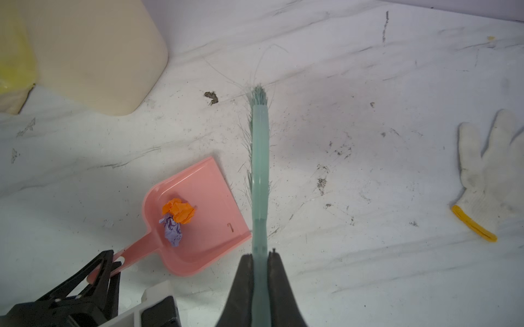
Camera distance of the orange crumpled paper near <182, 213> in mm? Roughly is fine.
299
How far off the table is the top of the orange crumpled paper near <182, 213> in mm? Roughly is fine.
27
